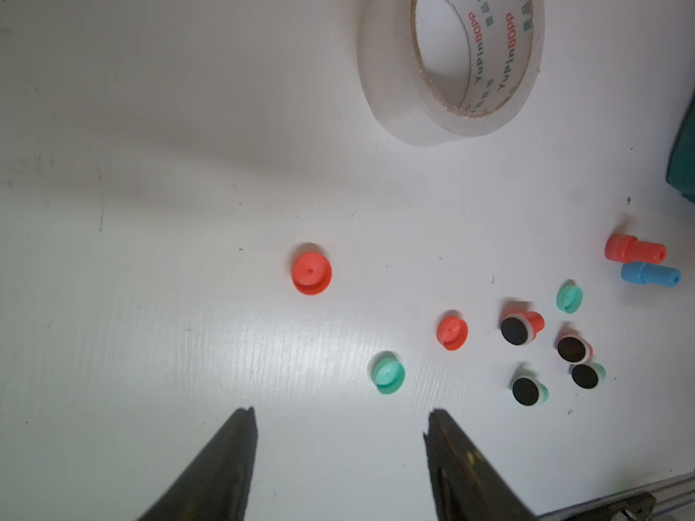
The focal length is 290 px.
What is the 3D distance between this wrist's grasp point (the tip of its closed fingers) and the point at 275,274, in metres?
0.108

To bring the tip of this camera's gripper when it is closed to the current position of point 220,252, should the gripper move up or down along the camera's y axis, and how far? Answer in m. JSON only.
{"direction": "up", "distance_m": 0.054}

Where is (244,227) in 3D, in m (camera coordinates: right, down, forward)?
(-0.062, -0.018, 0.172)

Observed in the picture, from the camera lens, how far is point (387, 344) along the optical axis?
0.745 ft

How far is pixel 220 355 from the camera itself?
183mm

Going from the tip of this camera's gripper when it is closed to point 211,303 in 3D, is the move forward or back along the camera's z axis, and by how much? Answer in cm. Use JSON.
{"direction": "forward", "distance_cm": 7.9}

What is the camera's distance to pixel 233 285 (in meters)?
0.177

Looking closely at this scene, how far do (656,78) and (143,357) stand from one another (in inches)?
18.58

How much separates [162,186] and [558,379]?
0.398 metres

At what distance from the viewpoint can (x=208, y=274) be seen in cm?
17.1

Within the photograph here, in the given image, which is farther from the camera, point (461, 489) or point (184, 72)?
point (184, 72)

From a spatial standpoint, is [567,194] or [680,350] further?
[680,350]

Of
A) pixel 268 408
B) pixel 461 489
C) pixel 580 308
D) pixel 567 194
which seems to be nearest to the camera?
pixel 461 489

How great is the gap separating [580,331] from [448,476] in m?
0.324

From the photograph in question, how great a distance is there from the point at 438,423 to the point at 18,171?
205 mm

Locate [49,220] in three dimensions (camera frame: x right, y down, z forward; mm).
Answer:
(-147, -18, 140)

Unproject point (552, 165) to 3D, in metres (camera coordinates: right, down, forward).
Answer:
(0.174, -0.076, 0.251)

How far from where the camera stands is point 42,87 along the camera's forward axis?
5.11 inches

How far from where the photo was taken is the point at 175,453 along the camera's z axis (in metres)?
0.185

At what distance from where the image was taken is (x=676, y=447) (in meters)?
0.469

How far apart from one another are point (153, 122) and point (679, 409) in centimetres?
71.7

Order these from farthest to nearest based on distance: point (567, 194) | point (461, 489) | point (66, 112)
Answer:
point (567, 194) → point (66, 112) → point (461, 489)

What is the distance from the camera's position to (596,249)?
0.295m

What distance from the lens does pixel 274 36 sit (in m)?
0.159

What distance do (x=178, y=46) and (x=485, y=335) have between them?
0.957ft

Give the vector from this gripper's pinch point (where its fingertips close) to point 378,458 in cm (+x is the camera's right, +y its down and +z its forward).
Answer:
(2.8, 10.7, 15.2)

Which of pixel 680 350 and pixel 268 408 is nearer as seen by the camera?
pixel 268 408
